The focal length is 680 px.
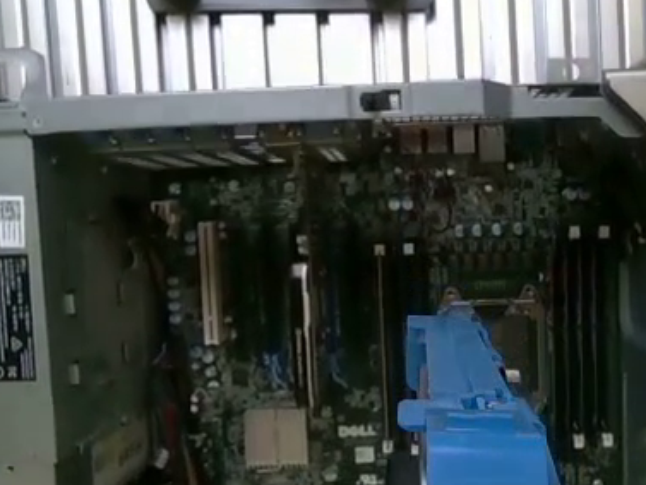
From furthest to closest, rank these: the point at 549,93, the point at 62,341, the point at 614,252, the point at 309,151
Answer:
the point at 614,252 → the point at 309,151 → the point at 62,341 → the point at 549,93

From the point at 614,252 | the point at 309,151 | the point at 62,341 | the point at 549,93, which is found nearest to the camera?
the point at 549,93

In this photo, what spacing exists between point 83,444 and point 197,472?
0.11m

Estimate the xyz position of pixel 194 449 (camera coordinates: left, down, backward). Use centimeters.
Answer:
(8.9, 14.6, -48.5)

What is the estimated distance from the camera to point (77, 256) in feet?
1.29

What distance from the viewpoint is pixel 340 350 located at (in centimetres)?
48.6

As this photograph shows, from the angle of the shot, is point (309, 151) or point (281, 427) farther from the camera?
point (281, 427)

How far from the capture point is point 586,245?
0.46 meters

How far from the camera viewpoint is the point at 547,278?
468 mm

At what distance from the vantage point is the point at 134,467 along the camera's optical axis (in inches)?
18.02

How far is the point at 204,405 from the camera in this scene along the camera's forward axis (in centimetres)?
50.1

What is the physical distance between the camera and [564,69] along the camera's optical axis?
47.9 centimetres

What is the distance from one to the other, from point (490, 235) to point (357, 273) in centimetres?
9.8

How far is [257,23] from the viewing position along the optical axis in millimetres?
505

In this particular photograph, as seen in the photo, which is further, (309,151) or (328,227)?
(328,227)

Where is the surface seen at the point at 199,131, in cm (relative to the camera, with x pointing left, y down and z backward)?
(6.1, -5.5, -35.4)

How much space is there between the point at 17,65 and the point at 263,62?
0.17m

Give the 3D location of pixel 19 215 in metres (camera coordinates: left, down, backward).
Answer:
(0.148, -0.013, -0.356)

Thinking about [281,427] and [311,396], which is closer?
[311,396]

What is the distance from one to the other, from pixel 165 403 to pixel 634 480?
32.9cm

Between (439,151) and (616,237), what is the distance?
0.14 metres

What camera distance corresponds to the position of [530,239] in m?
0.47

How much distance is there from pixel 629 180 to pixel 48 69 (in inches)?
16.42
